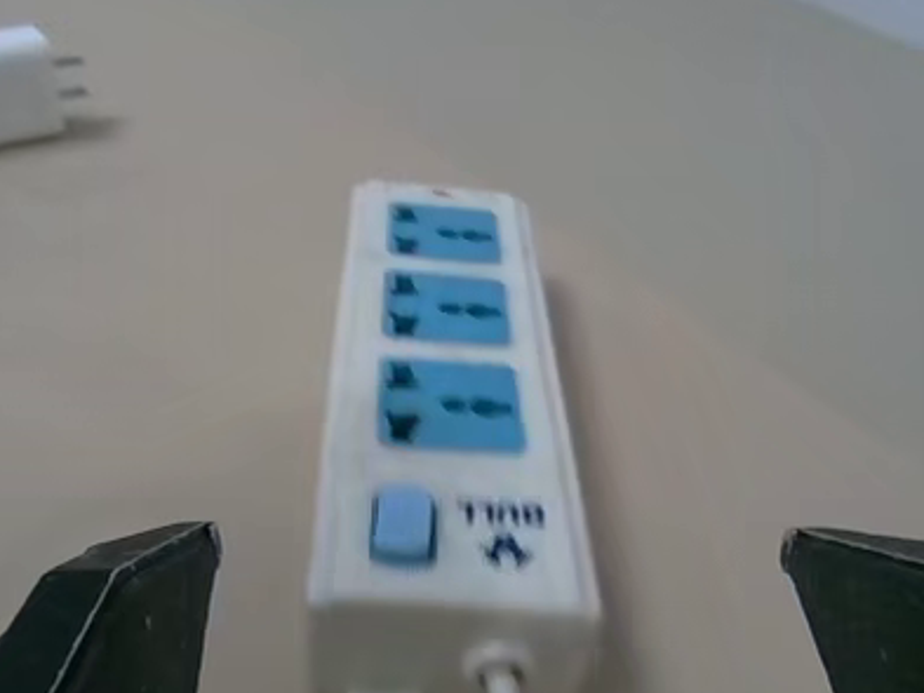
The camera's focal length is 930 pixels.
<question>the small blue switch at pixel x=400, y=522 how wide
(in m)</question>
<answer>0.012 m</answer>
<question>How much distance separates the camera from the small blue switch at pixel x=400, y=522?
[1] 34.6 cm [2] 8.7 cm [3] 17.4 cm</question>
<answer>3</answer>
